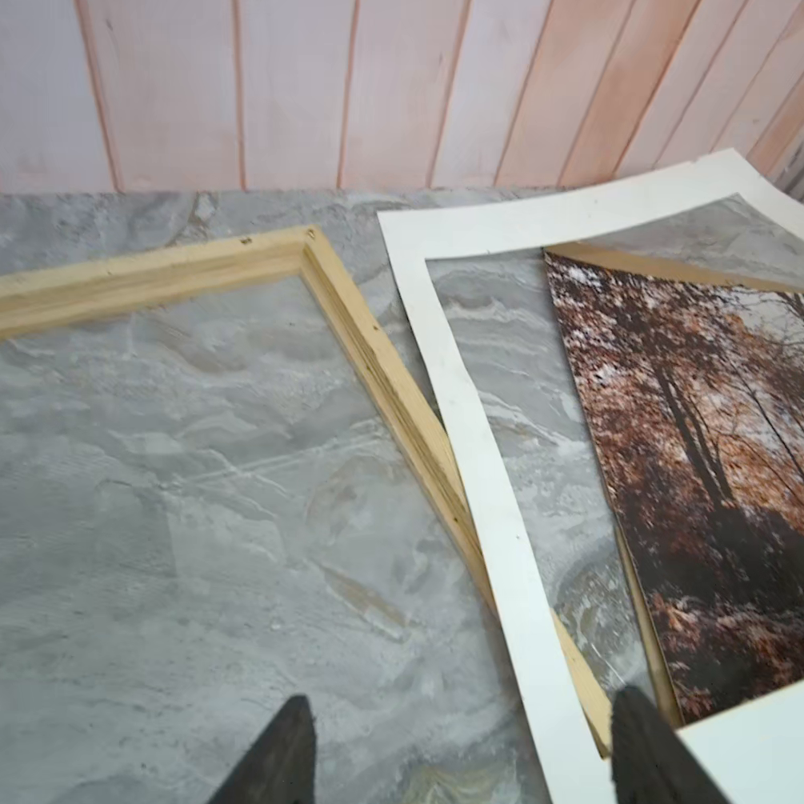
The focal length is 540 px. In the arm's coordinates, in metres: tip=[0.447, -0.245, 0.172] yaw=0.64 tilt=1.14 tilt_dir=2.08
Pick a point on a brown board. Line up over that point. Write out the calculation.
Brown board: at (800, 551)
Spot straight below the gripper: (348, 798)
Gap right in the picture ≈ 0.275 m
Gap up in the picture ≈ 0.125 m
Picture right, in the arm's axes = (cos(yaw), sin(yaw)) = (cos(0.64), sin(0.64)) = (0.802, 0.597)
Picture up, in the arm's axes = (-sin(yaw), cos(yaw)) = (-0.597, 0.802)
Move = gap right × picture right + gap up × picture up = 0.275 × (0.802, 0.597) + 0.125 × (-0.597, 0.802) = (0.146, 0.264) m
Target = tip + move = (0.447, -0.245) + (0.146, 0.264) = (0.593, 0.019) m
Distance to move = √(0.146² + 0.264²) = 0.302 m
Already lined up (within 0.02 m)? 0.302 ≥ 0.02, so no
